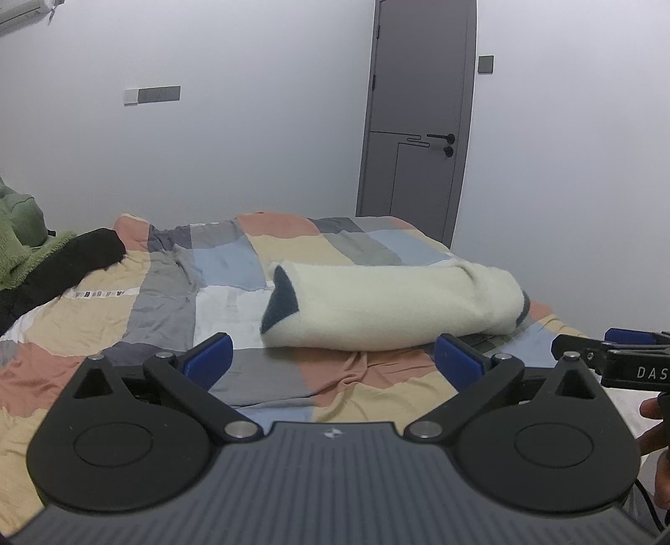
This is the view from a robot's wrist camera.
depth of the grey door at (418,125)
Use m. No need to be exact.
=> Maybe 1.7 metres.
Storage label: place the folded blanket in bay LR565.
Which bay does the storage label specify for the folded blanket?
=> The label specifies bay LR565.
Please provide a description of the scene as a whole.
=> A cream-coloured bundle with dark corners lies on a bed spread with a multicoloured patchwork cover, and green and black soft items rest at the left. Behind the bed are plain pale walls and a closed grey door with a dark handle. Black gripper parts with blue pads fill the foreground, and part of another device and some fingers are visible at the right edge.
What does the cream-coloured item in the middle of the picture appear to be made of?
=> Soft, fleecy fabric
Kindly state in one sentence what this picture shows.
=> The picture shows a black gripper with blue pads in front of a patchwork-covered bed on which a cream-coloured fabric bundle is lying.
